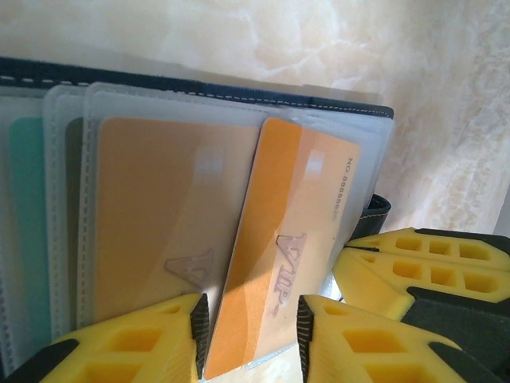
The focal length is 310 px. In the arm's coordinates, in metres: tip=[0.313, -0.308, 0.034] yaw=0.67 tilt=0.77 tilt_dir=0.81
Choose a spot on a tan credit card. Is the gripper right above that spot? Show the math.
Tan credit card: pixel (304, 171)
Spot straight below the gripper: (241, 300)
Offset right in the picture ≈ 0.024 m
Offset up in the picture ≈ 0.037 m
Picture right, in the arm's axes = (cos(yaw), sin(yaw)) = (cos(0.67), sin(0.67)) = (0.784, 0.621)
Picture up, in the arm's axes = (-sin(yaw), cos(yaw)) = (-0.621, 0.784)
Move = offset right * picture right + offset up * picture up = 0.024 * (0.784, 0.621) + 0.037 * (-0.621, 0.784) = (-0.004, 0.044) m
Goal = tip + move = (0.313, -0.308) + (-0.004, 0.044) = (0.309, -0.264) m
Distance to move = sqrt((-0.004)^2 + 0.044^2) = 0.044 m
Lined up (within 0.02 m)? 0.044 >= 0.02, so no
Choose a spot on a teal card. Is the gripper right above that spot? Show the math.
Teal card: pixel (25, 131)
Spot straight below the gripper: (241, 300)
Offset right in the picture ≈ -0.044 m
Offset up in the picture ≈ 0.055 m
Picture right, in the arm's axes = (cos(yaw), sin(yaw)) = (cos(0.67), sin(0.67)) = (0.784, 0.621)
Picture up, in the arm's axes = (-sin(yaw), cos(yaw)) = (-0.621, 0.784)
Move = offset right * picture right + offset up * picture up = -0.044 * (0.784, 0.621) + 0.055 * (-0.621, 0.784) = (-0.069, 0.016) m
Goal = tip + move = (0.313, -0.308) + (-0.069, 0.016) = (0.244, -0.292) m
Distance to move = sqrt((-0.069)^2 + 0.016^2) = 0.071 m
Lined up (within 0.02 m)? 0.071 >= 0.02, so no
